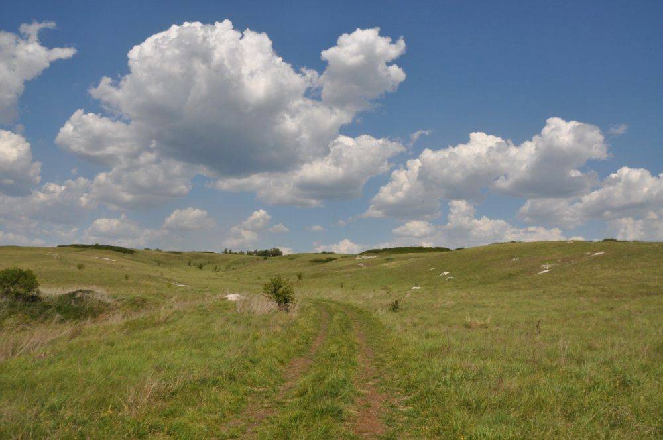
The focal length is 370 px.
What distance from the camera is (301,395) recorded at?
10664 mm

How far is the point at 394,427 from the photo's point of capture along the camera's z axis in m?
8.55

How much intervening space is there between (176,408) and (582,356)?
15058 mm

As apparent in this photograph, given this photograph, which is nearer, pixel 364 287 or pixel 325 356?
pixel 325 356

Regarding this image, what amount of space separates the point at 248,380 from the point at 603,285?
133ft

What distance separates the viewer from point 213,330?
18.1m

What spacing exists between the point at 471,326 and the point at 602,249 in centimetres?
4510

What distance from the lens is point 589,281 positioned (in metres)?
40.7

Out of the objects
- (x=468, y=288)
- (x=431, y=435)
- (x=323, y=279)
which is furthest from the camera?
(x=323, y=279)

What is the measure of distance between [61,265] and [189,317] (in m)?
52.5

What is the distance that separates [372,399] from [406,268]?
64.8m

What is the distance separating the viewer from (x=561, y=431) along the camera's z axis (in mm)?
8047

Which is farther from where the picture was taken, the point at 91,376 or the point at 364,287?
the point at 364,287

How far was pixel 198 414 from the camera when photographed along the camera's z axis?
29.2ft

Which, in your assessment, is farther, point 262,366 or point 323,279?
point 323,279

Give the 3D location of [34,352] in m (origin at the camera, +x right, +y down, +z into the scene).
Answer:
(-10.33, 4.63, 12.80)

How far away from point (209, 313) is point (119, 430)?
17.1 metres

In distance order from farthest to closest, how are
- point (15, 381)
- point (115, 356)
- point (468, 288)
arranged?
point (468, 288) → point (115, 356) → point (15, 381)

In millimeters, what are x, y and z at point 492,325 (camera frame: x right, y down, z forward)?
(10134, 6666, 23172)

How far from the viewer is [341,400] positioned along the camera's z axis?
10055 mm

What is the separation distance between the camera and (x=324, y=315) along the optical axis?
29.4 m

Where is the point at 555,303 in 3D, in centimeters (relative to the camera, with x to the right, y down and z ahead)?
(1950, 725, 3203)

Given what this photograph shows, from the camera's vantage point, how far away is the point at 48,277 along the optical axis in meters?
47.4
